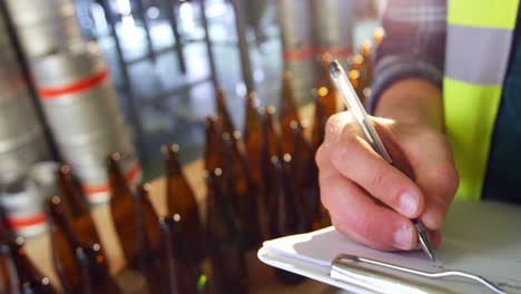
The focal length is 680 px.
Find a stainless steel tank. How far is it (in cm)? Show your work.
Location: (85, 116)
Edge pixels: (61, 51), (107, 199)
Apparent size = √((107 − 61)² + (199 − 51)²) = 155 px
Physical size ≈ 54.0 cm
Distance = focal length × physical size ÷ apparent size = 680 × 54.0 ÷ 155 = 236.9 cm
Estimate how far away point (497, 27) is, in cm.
114.9
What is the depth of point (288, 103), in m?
2.262
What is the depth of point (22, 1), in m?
2.182
